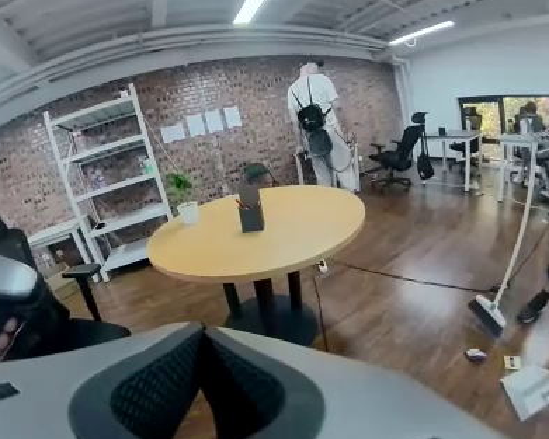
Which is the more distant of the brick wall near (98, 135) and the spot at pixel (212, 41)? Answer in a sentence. From the camera's viewpoint, the farther of the brick wall near (98, 135) and the spot at pixel (212, 41) is the spot at pixel (212, 41).
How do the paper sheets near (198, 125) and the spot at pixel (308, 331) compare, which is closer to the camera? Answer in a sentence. Of the paper sheets near (198, 125) and the spot at pixel (308, 331), the lower depth value goes to the spot at pixel (308, 331).
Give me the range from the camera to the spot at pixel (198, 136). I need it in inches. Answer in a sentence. The z-distance from the camera to the spot at pixel (198, 136) is 98.3 in.
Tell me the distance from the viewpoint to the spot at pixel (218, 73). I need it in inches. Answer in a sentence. The spot at pixel (218, 73) lies at roughly 96.6 in from the camera.
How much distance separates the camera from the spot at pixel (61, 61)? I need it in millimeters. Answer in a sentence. The spot at pixel (61, 61) appears at a camera distance of 1095 mm.
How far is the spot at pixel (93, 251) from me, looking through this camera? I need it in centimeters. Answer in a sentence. The distance between the lens and the spot at pixel (93, 251) is 162.8 cm.
